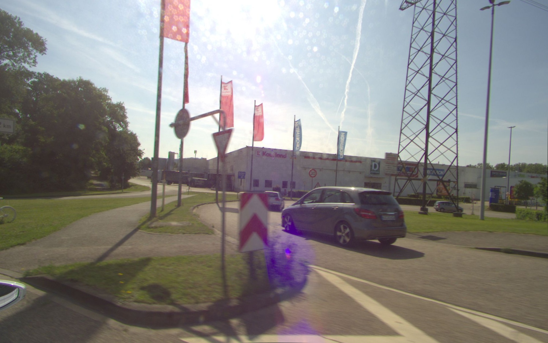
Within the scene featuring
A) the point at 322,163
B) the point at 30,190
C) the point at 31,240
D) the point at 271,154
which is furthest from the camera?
the point at 322,163

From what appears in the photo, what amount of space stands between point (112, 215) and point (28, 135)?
83087 millimetres

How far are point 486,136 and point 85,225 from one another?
2396cm

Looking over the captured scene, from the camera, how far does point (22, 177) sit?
3311cm

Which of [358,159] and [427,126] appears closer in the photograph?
[427,126]

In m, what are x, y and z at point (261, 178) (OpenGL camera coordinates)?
(-2.80, -0.45, -61.49)

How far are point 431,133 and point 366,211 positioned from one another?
33.8m

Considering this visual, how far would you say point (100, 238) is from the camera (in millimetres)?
7620

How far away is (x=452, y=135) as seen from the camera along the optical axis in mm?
32225

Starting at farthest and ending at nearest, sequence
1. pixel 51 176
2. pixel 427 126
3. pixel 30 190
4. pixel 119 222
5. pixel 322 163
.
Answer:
1. pixel 322 163
2. pixel 51 176
3. pixel 30 190
4. pixel 427 126
5. pixel 119 222

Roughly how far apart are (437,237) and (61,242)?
11.5 metres

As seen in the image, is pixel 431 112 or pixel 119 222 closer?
pixel 119 222

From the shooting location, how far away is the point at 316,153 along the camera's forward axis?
66.0 m

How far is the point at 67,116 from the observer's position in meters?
39.3

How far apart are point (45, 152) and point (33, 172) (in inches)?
113

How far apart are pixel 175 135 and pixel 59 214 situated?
10706 millimetres

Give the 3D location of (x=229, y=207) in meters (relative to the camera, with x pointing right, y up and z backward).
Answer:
(-3.48, -2.33, -21.75)

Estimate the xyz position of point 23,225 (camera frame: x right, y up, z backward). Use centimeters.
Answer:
(-873, -161, -974)

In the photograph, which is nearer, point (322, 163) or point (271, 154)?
point (271, 154)

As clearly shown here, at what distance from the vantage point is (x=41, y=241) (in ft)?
24.4

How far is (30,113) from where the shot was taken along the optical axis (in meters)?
68.5

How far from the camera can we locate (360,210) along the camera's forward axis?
6.81 metres

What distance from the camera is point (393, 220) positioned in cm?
665
